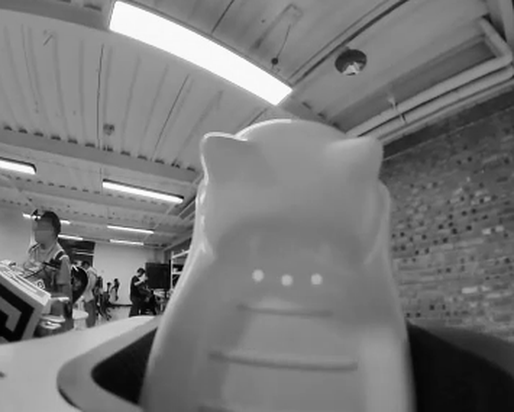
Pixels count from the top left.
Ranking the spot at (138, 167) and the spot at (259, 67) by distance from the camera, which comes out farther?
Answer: The spot at (138, 167).
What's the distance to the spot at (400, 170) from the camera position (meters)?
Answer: 1.7m.
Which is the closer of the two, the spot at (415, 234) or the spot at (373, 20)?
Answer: The spot at (373, 20).
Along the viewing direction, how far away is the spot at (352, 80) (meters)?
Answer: 1.6m.
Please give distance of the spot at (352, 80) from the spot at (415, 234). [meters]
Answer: 1.4m.
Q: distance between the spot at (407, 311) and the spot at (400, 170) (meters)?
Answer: 1.2m.
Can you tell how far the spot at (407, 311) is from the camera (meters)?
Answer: 1.4m.
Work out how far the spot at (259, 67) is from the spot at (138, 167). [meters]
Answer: 2.1m.
